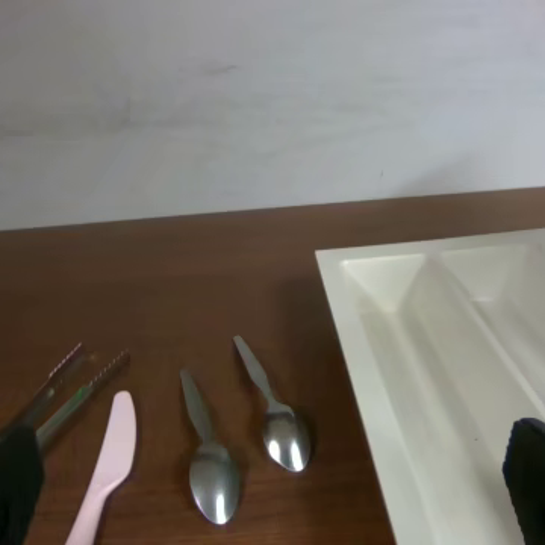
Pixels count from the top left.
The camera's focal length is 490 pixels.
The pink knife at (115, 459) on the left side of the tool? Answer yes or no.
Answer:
yes
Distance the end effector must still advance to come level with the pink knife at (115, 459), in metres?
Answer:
Something like 0.150 m.
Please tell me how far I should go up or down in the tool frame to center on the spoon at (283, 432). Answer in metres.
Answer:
It's 0.145 m down in the gripper's frame.
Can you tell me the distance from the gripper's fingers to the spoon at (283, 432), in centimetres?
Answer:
Roughly 21.2 cm.
